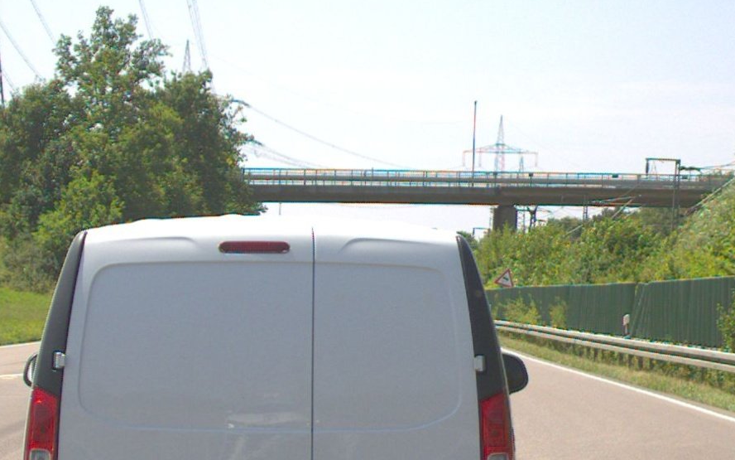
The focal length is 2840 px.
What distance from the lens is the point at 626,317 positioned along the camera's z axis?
6768 centimetres

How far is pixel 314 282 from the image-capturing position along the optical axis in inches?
362

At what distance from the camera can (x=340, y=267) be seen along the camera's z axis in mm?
9219

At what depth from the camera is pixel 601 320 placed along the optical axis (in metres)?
75.3
